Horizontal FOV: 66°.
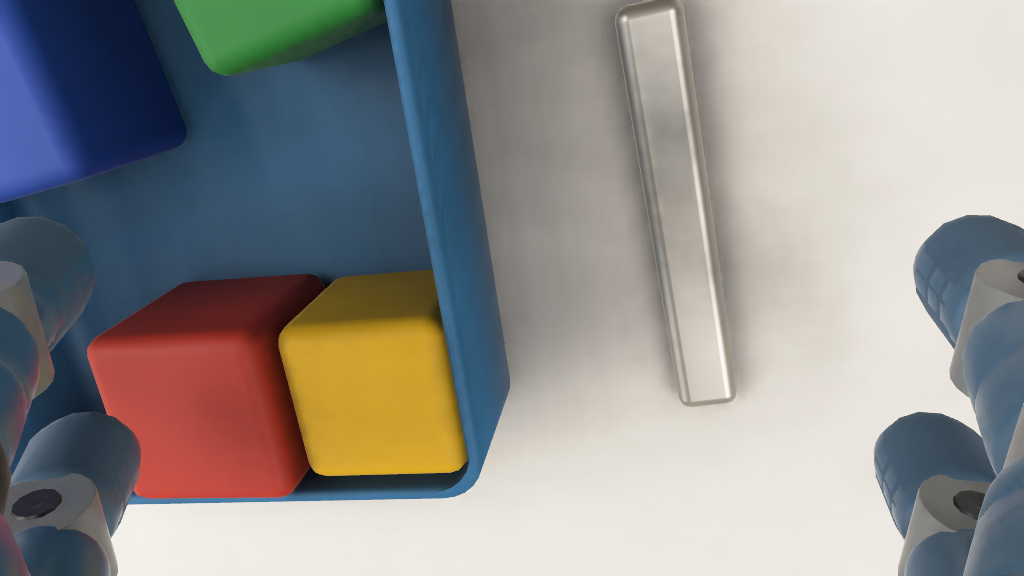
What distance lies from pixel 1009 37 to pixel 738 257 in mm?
69

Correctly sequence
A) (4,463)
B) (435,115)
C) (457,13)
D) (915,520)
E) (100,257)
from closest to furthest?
(4,463) → (915,520) → (435,115) → (457,13) → (100,257)

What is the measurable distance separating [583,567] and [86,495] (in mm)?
140

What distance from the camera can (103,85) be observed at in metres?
0.158

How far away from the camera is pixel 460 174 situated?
165mm

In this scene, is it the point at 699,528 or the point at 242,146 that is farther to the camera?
the point at 699,528

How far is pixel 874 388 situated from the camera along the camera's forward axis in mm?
188

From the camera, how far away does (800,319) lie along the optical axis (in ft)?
0.608

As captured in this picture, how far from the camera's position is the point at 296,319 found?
0.539ft

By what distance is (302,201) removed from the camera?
7.35 inches

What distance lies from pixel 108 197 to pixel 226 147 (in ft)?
0.118

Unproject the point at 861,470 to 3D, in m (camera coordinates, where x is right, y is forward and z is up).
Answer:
(0.087, 0.196, -0.046)

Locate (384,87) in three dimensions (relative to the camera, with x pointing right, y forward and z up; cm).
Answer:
(-2.8, 17.4, 4.4)

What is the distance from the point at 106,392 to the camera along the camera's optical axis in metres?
0.166

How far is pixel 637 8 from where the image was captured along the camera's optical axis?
159mm

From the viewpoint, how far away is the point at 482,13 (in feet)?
0.566

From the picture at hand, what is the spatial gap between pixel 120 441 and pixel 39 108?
6.3 centimetres

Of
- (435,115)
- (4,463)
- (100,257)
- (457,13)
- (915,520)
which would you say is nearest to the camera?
(4,463)

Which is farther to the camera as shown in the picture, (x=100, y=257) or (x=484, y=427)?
(x=100, y=257)

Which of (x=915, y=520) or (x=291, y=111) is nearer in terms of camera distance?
(x=915, y=520)

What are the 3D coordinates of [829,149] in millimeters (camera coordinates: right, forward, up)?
(69, 171, 30)

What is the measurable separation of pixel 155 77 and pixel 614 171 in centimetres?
10.5

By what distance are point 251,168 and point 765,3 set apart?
120 millimetres
